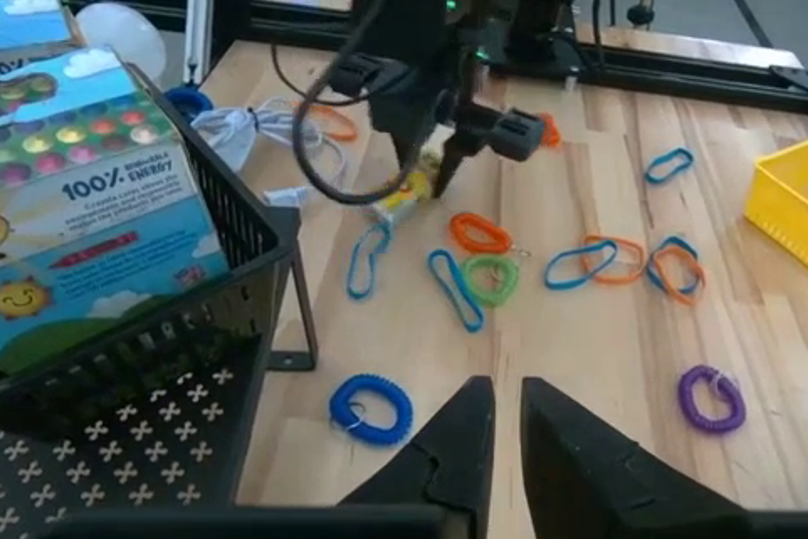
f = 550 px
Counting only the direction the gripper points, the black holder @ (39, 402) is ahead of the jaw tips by 5 cm.
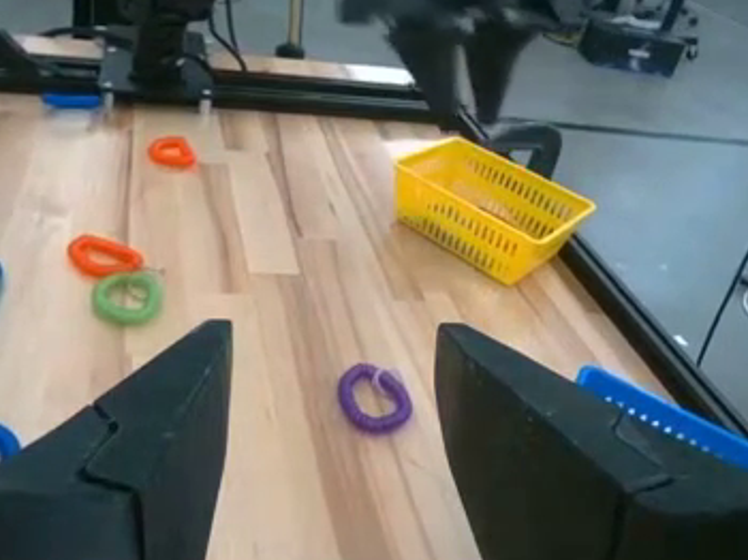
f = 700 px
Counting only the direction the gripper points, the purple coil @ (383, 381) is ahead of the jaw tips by 30 cm.
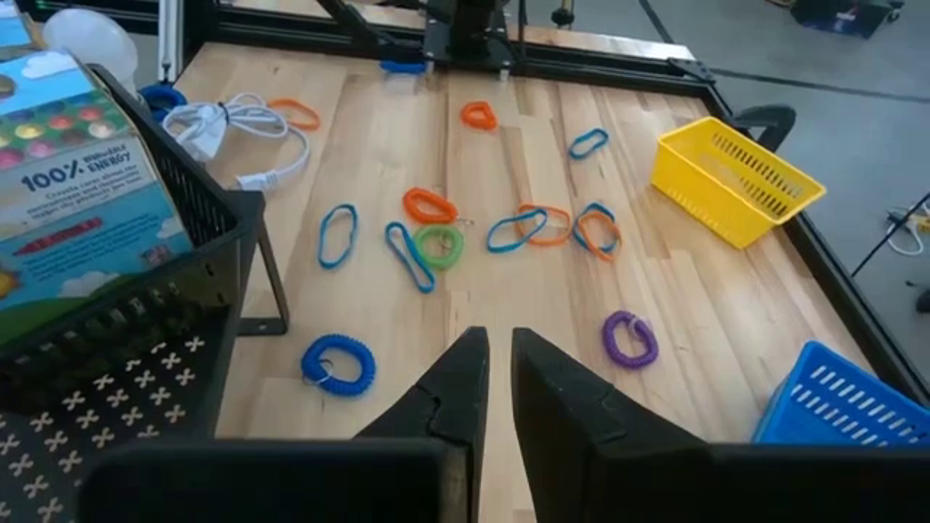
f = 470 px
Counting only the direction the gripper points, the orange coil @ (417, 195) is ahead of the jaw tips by 38 cm.
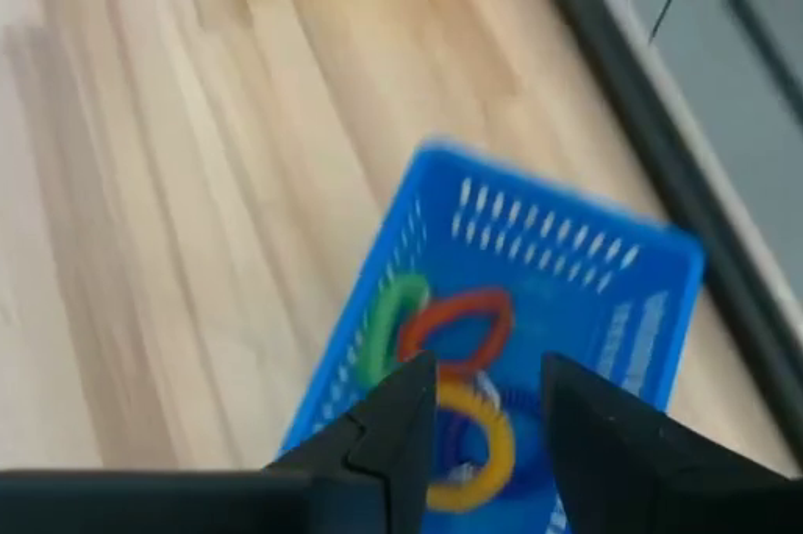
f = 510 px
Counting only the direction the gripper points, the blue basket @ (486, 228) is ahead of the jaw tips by 12 cm.
